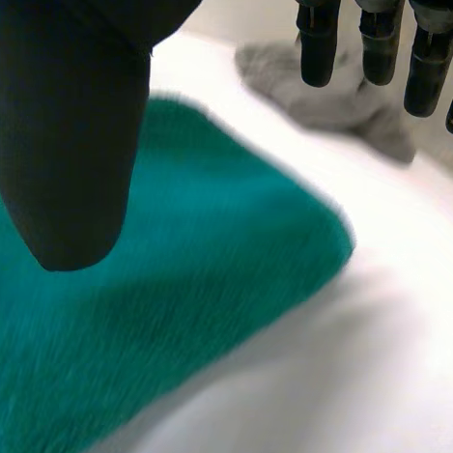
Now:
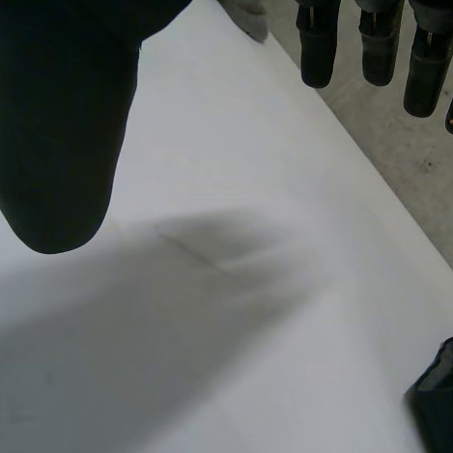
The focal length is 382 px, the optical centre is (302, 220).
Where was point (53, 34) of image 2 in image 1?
on the gripper
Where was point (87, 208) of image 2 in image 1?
on the gripper
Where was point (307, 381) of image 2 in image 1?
out of view
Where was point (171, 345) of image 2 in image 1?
out of view
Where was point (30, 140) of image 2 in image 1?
on the gripper
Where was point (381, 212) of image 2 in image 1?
out of view
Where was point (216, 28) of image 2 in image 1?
[374, 171]
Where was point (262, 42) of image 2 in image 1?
[413, 159]
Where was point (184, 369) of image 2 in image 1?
out of view
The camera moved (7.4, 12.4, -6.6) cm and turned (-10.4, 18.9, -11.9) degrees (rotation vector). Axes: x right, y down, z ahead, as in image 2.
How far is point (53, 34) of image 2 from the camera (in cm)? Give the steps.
Same point in image 1: it moves with the camera, so can't triangulate
Depth by eye ≈ 6.2 cm
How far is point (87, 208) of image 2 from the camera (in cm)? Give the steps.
Same point in image 1: it moves with the camera, so can't triangulate
Depth by eye ≈ 9.1 cm
